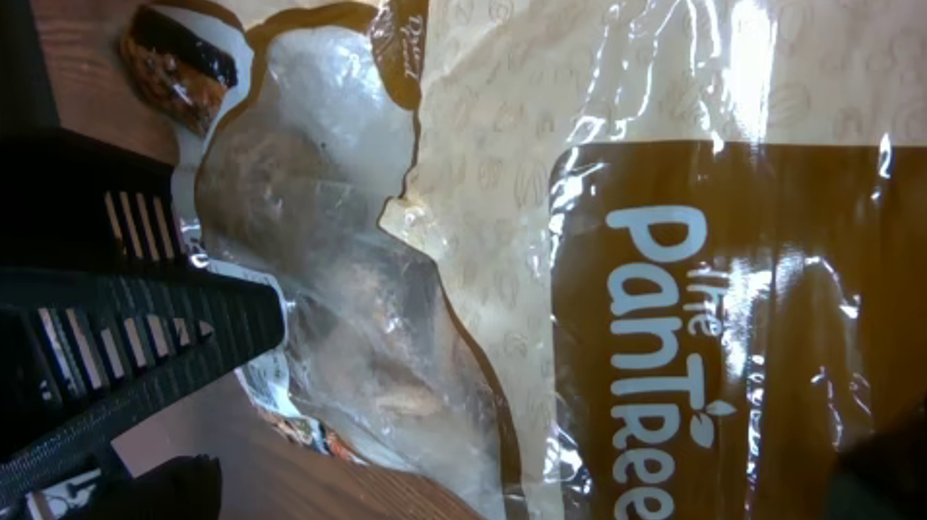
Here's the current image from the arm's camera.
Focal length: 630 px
the beige snack pouch at (753, 127) up/down from approach axis (gripper frame): up 0.053 m
the beige snack pouch at (753, 127) ahead of fingertips along the tool axis: 0.011 m
the beige snack pouch at (753, 127) lateral offset from the fingertips: right 0.031 m
